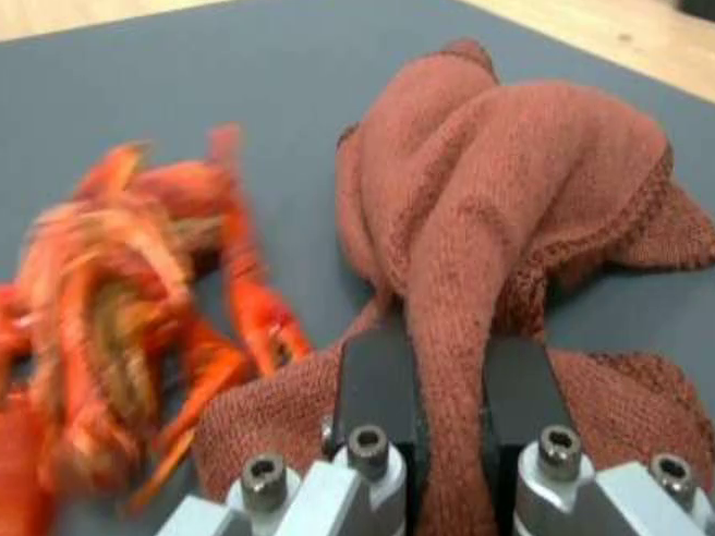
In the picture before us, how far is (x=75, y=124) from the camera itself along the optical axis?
0.855 feet

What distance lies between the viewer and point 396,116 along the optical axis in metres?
0.154

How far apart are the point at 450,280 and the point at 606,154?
0.071 meters

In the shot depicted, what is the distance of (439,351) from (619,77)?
0.849 ft

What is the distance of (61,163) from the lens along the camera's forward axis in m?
0.233

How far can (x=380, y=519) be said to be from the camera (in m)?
0.082

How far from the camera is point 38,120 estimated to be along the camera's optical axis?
263 mm

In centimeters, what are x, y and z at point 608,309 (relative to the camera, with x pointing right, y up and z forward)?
(8.0, -1.0, 16.5)

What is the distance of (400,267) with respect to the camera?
12.9 centimetres

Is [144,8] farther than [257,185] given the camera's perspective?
Yes

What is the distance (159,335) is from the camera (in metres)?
0.136

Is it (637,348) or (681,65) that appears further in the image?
(681,65)

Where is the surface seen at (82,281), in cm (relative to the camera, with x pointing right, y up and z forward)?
(-6.5, -0.3, 13.0)

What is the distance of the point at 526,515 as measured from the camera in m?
0.081

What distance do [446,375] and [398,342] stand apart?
0.047 feet

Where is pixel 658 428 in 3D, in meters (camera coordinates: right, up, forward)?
(0.067, -0.027, 0.113)

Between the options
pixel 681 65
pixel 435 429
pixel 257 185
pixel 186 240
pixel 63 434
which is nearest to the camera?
pixel 435 429

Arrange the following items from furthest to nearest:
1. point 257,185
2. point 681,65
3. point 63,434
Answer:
1. point 681,65
2. point 257,185
3. point 63,434

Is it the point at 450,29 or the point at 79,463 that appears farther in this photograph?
the point at 450,29

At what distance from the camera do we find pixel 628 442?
0.366 ft

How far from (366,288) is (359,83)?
0.483 feet

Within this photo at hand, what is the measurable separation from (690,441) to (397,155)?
8.9cm

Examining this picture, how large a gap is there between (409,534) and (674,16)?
427 mm
